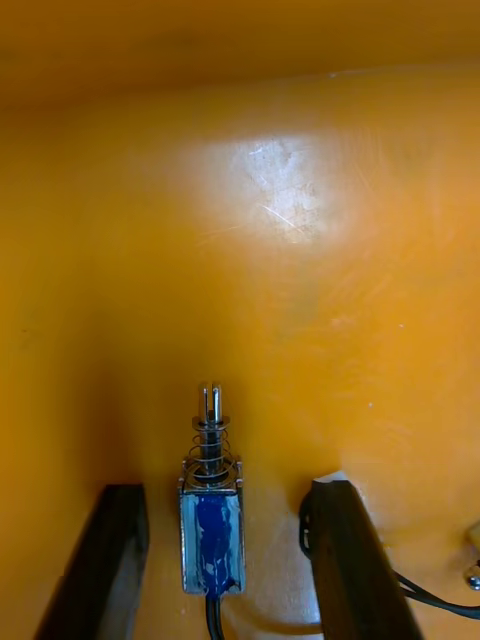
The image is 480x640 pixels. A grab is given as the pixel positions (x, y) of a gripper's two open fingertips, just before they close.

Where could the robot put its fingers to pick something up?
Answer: [[133, 503], [283, 492]]

